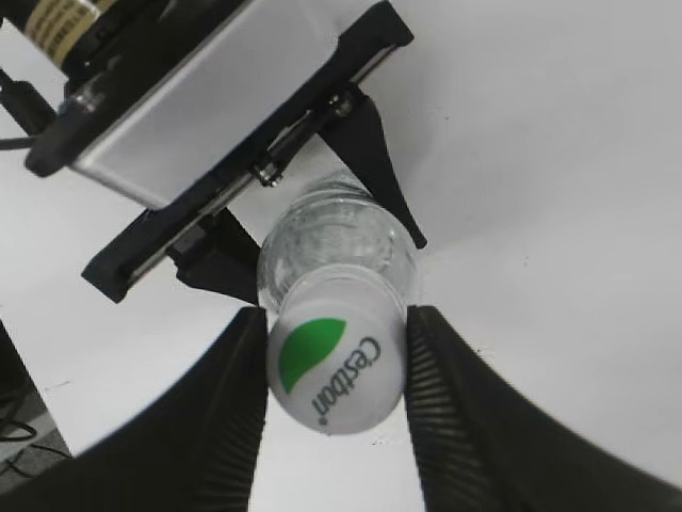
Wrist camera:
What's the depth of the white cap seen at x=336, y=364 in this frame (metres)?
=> 0.110 m
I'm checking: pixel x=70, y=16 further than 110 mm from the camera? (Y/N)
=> Y
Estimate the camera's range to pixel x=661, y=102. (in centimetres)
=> 28.6 cm
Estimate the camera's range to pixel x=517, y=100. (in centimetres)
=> 28.4 cm
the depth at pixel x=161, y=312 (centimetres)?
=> 29.6 cm
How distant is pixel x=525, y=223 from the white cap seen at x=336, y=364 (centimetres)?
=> 21.5 cm
